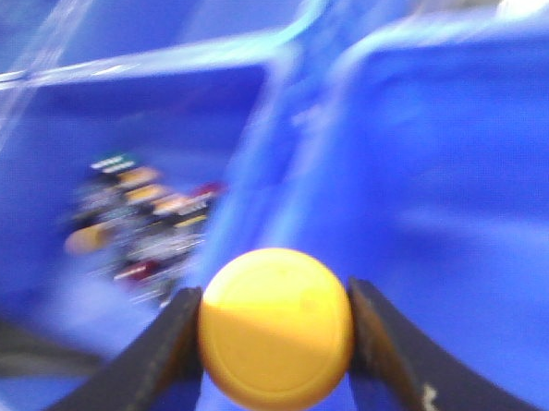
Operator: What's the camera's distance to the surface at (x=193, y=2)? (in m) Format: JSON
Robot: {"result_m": 0.693}
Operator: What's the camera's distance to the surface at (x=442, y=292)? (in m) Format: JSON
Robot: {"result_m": 0.345}
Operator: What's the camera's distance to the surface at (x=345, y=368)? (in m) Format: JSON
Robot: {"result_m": 0.101}
